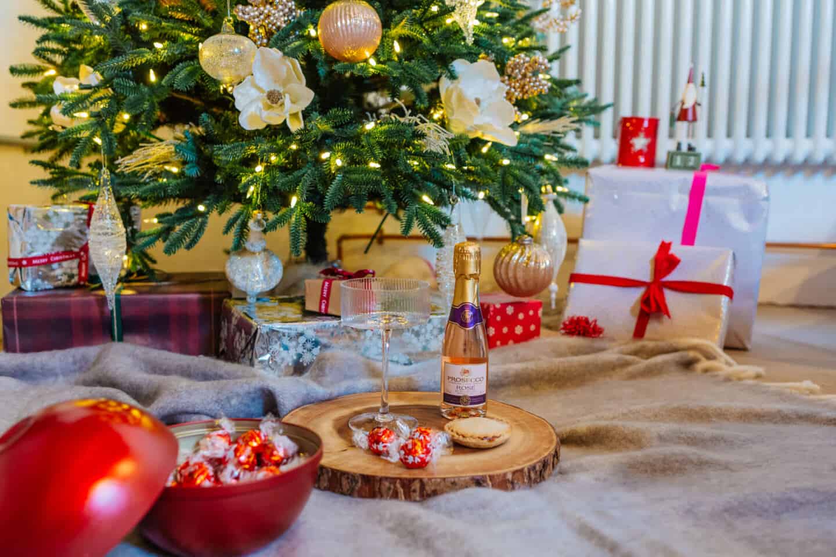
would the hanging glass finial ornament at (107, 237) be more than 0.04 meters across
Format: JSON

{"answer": true}

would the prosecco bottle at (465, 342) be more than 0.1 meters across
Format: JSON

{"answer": false}

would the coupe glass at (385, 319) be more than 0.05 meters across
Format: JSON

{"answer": true}

